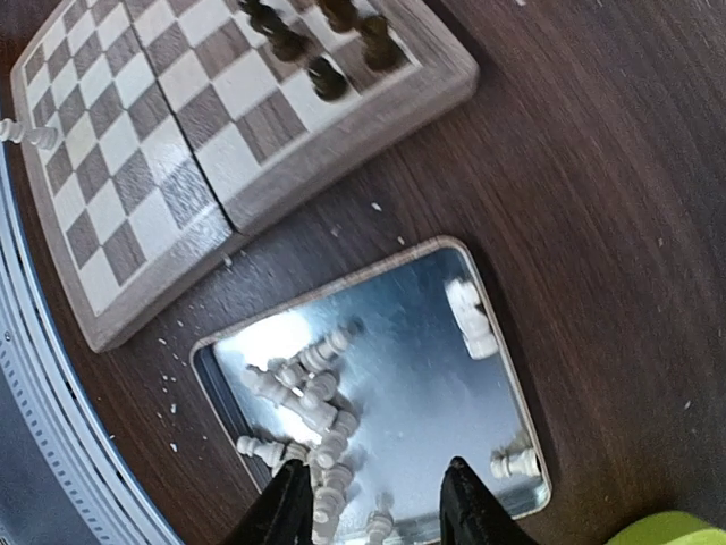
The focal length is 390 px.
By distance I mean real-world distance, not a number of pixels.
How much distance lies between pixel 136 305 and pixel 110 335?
3.4 centimetres

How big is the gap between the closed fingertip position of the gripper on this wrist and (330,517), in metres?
0.11

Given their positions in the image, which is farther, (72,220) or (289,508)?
(72,220)

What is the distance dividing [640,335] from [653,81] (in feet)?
0.49

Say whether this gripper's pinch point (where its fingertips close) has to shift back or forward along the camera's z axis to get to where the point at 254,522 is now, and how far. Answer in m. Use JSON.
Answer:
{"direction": "back", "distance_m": 0.030}

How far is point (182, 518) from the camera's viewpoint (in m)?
0.24

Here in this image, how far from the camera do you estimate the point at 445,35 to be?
0.528 feet

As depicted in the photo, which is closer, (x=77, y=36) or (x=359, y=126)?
(x=359, y=126)

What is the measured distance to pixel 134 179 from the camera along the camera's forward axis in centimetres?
19.2

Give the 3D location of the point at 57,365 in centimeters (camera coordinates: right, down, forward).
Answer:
(-26.7, 8.2, 24.8)

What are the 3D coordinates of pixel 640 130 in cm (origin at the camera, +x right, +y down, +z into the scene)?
(15.3, -7.9, 17.0)

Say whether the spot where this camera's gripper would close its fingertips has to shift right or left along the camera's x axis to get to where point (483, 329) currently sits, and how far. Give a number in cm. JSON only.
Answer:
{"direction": "right", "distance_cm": 5.3}

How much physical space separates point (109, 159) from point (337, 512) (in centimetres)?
25.3

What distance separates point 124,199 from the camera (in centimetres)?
19.4

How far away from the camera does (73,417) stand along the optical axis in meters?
0.25

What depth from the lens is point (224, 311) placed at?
0.21 m

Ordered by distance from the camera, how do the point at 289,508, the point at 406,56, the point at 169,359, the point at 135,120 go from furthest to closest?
the point at 169,359, the point at 135,120, the point at 406,56, the point at 289,508

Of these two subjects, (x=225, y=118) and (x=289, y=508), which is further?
(x=225, y=118)

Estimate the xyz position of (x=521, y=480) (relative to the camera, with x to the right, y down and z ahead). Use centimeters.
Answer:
(9.0, 12.5, 19.3)

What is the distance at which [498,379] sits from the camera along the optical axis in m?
0.19

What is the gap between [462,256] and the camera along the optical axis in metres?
0.18

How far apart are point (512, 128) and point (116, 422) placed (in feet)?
1.11

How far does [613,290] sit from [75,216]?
331 mm

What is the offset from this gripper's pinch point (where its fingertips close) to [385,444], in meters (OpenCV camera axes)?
(0.008, 0.045, 0.113)

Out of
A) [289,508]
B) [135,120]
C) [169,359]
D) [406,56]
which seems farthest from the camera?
[169,359]

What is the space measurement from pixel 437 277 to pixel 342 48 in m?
0.12

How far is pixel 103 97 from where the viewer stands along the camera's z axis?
7.62 inches
